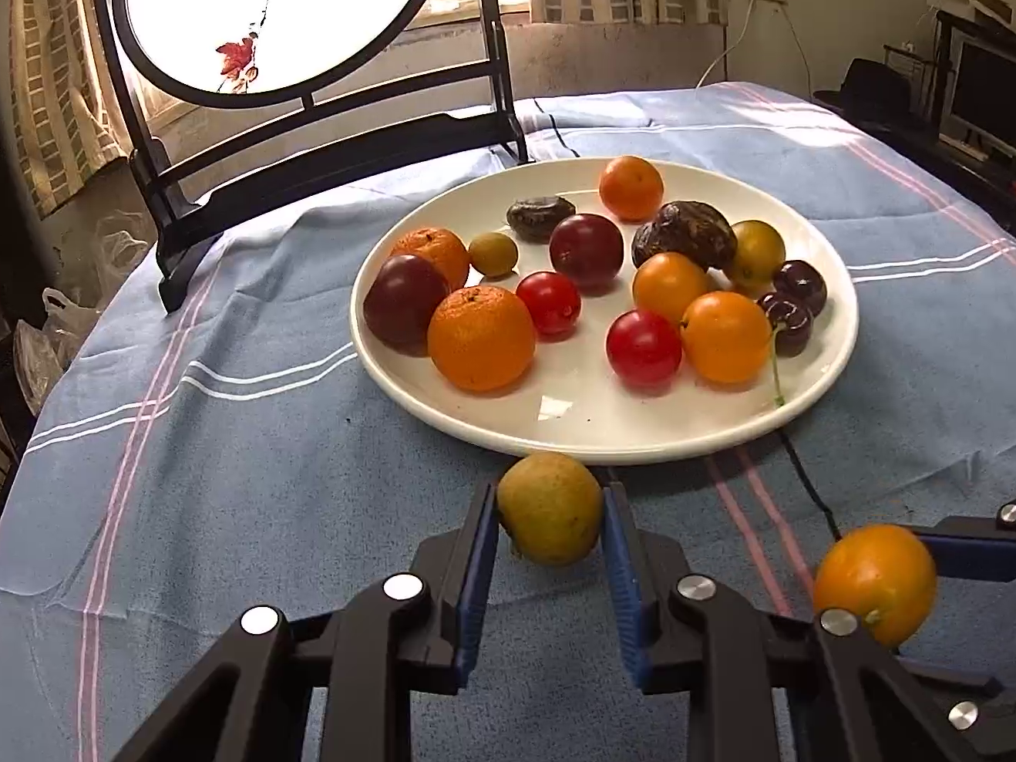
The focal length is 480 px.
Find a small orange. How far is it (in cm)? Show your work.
Pixel: (479, 335)
Edge pixels: (428, 348), (534, 329)
Span in pixels = √((534 - 428)² + (348 - 329)²) = 108 px
Actual span ≈ 4.4 cm
Depth = focal length × actual span / span in pixels = 480 × 4.4 / 108 = 19.6 cm
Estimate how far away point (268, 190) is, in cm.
35.4
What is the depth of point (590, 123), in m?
0.489
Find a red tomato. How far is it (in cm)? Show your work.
Pixel: (552, 297)
Edge pixels: (535, 272), (569, 331)
Span in pixels = √((569 - 535)² + (331 - 272)²) = 68 px
Actual span ≈ 3.1 cm
Depth = focal length × actual span / span in pixels = 480 × 3.1 / 68 = 21.9 cm
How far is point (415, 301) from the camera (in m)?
0.199
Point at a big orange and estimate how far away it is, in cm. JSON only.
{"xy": [440, 248], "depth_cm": 23.2}
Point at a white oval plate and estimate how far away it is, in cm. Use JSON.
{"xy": [569, 405], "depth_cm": 19.5}
